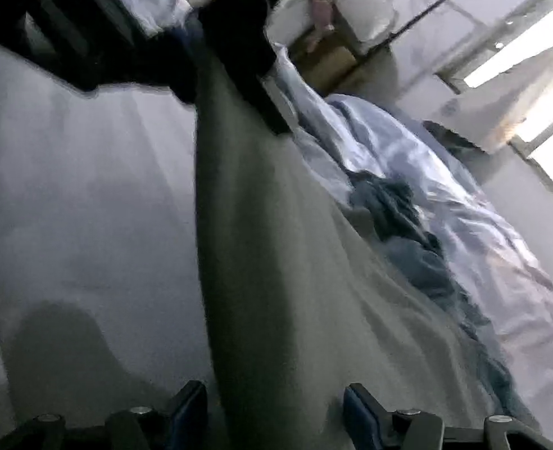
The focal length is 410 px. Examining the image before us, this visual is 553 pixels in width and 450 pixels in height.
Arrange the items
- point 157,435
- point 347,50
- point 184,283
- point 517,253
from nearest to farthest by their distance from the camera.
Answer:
1. point 157,435
2. point 184,283
3. point 517,253
4. point 347,50

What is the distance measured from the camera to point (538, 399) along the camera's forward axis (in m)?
0.710

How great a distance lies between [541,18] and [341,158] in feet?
5.230

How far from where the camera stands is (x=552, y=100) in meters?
1.383

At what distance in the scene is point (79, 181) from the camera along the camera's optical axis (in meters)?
0.192

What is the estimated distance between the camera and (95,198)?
0.627 feet

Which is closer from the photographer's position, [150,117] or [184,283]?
[184,283]

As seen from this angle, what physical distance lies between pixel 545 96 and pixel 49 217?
5.515 feet

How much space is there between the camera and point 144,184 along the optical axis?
22.1 centimetres

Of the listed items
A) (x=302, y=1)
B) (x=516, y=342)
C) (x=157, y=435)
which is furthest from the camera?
(x=302, y=1)

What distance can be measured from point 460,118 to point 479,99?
10.9 cm

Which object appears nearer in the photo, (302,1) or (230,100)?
(230,100)

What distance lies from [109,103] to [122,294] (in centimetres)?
14.5

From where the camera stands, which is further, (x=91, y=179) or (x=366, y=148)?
(x=366, y=148)

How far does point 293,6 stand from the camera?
126.3 centimetres

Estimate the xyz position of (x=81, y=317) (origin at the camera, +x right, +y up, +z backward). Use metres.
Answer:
(-0.075, -0.034, -0.147)

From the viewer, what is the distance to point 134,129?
251 millimetres

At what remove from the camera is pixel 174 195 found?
232 mm

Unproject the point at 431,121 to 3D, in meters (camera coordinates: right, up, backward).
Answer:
(0.570, 0.397, -1.460)

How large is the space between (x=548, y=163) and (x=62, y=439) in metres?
1.773

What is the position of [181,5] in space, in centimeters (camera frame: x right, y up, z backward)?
(-13.3, 32.1, -53.8)

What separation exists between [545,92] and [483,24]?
1.514 feet

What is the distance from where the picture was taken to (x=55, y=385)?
0.123m
